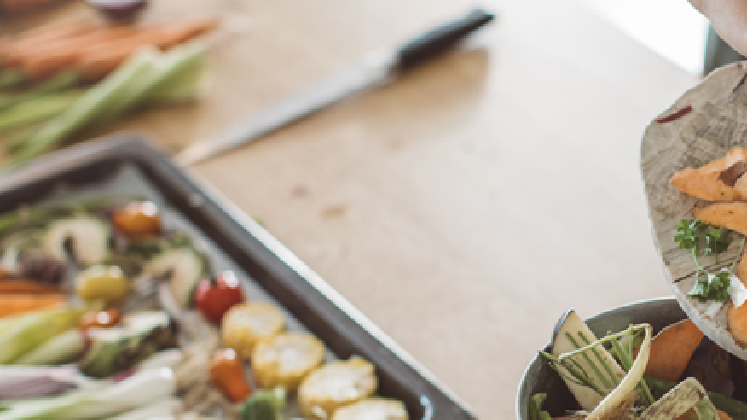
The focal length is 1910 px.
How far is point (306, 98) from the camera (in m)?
1.320
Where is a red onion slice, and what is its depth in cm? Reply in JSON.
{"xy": [24, 381], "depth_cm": 106.0}
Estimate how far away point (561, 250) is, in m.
1.180
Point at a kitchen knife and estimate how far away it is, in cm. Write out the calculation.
Position in the image: (336, 87)
Edge pixels: (176, 163), (490, 16)
Apparent size = √((490 - 176)² + (163 - 16)²) = 347 px
Physical size ≈ 24.2 cm
Depth = focal length · physical size / apparent size = 1910 · 24.2 / 347 = 133.2 cm
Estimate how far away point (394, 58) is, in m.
1.357
